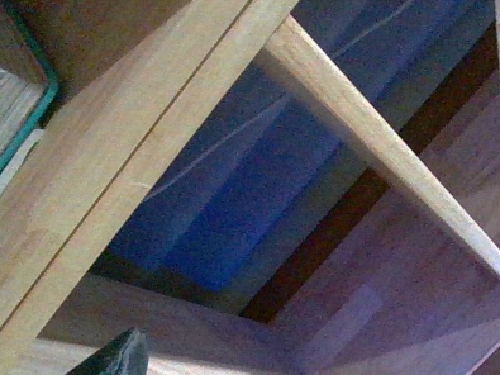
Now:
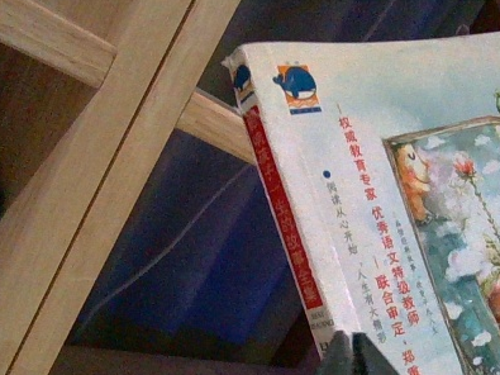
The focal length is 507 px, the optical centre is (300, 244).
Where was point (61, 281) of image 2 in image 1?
[120, 182]
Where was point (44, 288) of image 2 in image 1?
[104, 185]
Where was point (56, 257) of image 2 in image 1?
[122, 156]
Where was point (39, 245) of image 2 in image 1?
[110, 139]
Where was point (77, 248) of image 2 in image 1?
[144, 151]
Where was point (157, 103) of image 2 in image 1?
[255, 16]
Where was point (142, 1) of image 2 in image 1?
out of view
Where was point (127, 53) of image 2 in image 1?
out of view
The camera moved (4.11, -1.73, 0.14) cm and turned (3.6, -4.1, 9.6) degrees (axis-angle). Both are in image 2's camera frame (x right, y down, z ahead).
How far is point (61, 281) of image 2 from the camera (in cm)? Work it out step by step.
In image 1: (120, 182)
Lens distortion: small
With the camera's turn undone = (120, 182) rotated by (-3.6, 4.1, -9.6) degrees = (155, 242)
Disparity in x = 155 − 61 = 94 px
Pixels from centre = 155 − 300 = -145 px
Depth = (focal length × move right − pixels from centre × move ahead) / disparity = (507 × 4.11 − (-145) × 0.14) / 94 = (2083.77 − (-20.3)) / 94 = 2104.07 / 94 = 22.4 cm
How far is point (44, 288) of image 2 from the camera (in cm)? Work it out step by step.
In image 1: (104, 185)
Lens distortion: small
With the camera's turn undone = (104, 185) rotated by (-3.6, 4.1, -9.6) degrees = (141, 248)
Disparity in x = 141 − 44 = 97 px
Pixels from centre = 141 − 300 = -159 px
Depth = (focal length × move right − pixels from centre × move ahead) / disparity = (507 × 4.11 − (-159) × 0.14) / 97 = (2083.77 − (-22.26)) / 97 = 2106.03 / 97 = 21.7 cm
